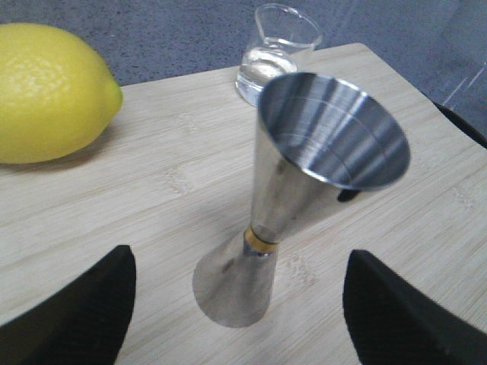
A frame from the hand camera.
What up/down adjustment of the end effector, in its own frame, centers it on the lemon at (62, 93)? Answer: up: 4.4 centimeters
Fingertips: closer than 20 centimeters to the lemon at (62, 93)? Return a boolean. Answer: true
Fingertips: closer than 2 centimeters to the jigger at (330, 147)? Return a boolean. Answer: false
